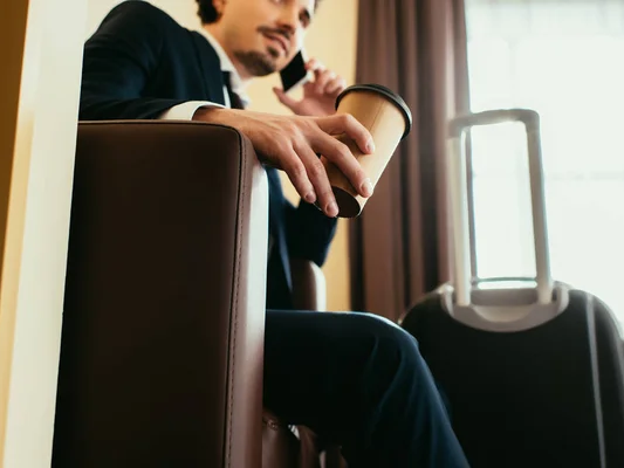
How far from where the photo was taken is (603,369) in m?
1.22

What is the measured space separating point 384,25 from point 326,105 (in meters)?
1.43

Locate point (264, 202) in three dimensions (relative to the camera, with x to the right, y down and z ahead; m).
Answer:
(-0.05, -0.03, 0.66)

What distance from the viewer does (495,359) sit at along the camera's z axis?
1311 millimetres

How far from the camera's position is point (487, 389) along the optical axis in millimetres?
1306

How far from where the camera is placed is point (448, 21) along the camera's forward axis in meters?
2.61

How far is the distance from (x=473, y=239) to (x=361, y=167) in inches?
41.3

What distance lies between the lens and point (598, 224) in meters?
2.50

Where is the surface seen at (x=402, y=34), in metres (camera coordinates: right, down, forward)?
(0.37, -0.82, 2.63)

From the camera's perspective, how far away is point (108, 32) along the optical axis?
1.01 m

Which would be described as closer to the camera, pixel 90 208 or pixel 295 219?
pixel 90 208

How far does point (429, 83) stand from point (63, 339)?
221cm

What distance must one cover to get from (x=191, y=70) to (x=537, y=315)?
2.72ft

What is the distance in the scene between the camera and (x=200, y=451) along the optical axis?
552 millimetres

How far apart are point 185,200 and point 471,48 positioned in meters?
2.38

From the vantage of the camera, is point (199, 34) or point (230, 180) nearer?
point (230, 180)

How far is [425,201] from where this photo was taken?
2.50 m

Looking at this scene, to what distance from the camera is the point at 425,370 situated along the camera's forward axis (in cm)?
73

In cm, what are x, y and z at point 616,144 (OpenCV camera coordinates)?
(123, -36, 257)

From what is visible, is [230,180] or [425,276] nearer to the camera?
[230,180]

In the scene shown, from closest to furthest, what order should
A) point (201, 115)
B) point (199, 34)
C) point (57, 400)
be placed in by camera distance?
point (57, 400), point (201, 115), point (199, 34)

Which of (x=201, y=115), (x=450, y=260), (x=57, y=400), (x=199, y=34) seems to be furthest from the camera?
(x=450, y=260)

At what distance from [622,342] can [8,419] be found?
114 cm
